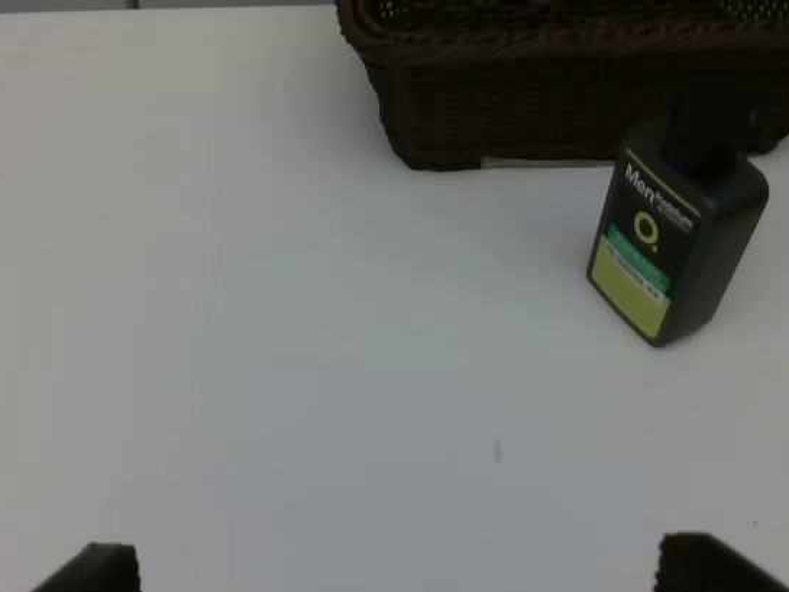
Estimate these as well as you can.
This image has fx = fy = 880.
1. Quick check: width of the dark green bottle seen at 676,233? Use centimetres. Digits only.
6.5
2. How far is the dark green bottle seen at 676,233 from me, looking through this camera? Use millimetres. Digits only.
380
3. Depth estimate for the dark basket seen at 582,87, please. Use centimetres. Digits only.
46.5
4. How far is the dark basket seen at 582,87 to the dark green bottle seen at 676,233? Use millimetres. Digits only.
125
